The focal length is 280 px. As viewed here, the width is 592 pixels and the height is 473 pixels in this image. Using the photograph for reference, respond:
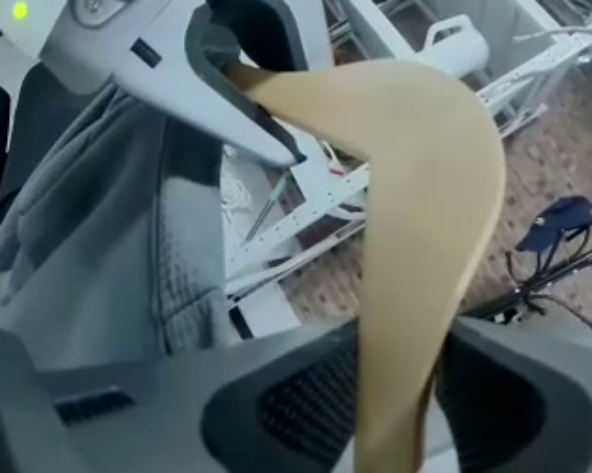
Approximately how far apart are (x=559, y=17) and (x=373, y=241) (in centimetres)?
176.6

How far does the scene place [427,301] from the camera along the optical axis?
86 mm

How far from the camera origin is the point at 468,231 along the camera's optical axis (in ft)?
0.265

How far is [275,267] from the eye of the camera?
1.260m

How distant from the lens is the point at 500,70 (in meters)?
0.821

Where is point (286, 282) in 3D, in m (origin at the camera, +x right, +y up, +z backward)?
(-0.052, -0.240, -1.572)

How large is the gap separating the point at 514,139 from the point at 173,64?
1.411 meters

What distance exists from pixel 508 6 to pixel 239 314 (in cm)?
182.5

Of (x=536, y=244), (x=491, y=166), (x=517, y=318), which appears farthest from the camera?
(x=517, y=318)

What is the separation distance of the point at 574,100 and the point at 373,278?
1588 millimetres

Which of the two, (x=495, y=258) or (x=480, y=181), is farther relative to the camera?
(x=495, y=258)

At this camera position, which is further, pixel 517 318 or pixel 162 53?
pixel 517 318

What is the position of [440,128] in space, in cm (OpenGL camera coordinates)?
(5.0, 3.8, -8.7)

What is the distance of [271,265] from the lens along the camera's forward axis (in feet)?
4.161

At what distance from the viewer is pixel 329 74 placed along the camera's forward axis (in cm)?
11.9

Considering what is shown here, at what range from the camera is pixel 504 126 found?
3.063 feet

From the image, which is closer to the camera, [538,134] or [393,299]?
[393,299]

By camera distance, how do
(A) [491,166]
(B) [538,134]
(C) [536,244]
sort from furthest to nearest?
(B) [538,134]
(C) [536,244]
(A) [491,166]

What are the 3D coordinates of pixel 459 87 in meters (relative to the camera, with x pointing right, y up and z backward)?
(0.059, 0.056, -0.084)

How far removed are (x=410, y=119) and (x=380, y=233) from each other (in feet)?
0.150

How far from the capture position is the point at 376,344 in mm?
92

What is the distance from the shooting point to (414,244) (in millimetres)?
90

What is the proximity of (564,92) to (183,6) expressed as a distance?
1.608 meters
